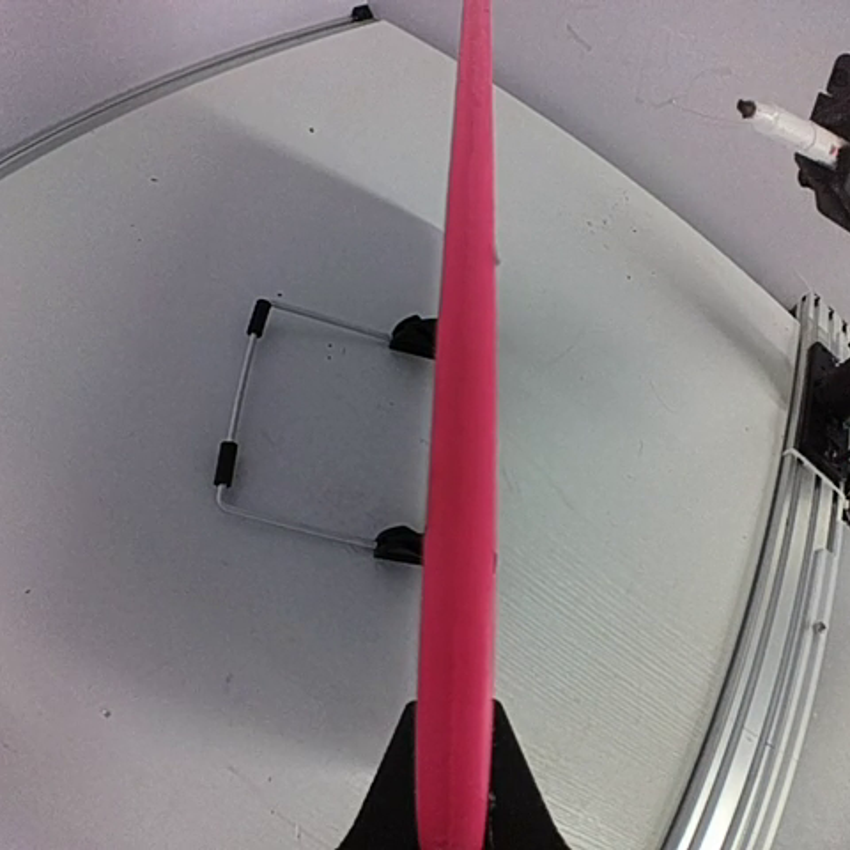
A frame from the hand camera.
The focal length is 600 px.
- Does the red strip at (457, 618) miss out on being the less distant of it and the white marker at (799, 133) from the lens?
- No
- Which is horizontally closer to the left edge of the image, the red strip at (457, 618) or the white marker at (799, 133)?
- The red strip
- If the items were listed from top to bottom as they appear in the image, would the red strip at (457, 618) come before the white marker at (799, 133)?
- No
